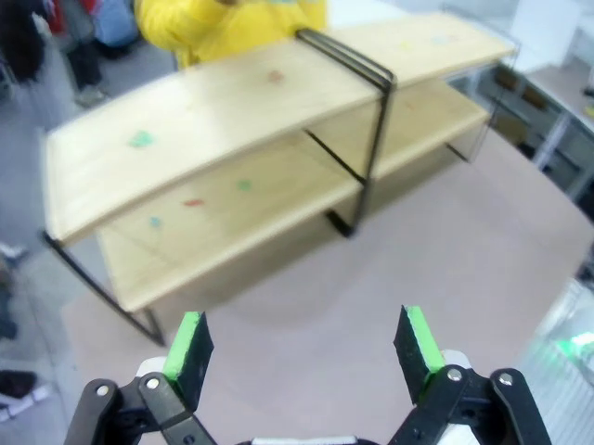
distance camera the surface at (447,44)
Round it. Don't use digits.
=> Forty-eight centimetres.
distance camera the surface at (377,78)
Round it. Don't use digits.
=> Thirty-eight centimetres.
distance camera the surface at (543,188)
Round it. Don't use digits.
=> Seventy-five centimetres.
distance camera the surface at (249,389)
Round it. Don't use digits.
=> Fifty centimetres.
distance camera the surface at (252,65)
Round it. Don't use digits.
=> Forty-two centimetres.
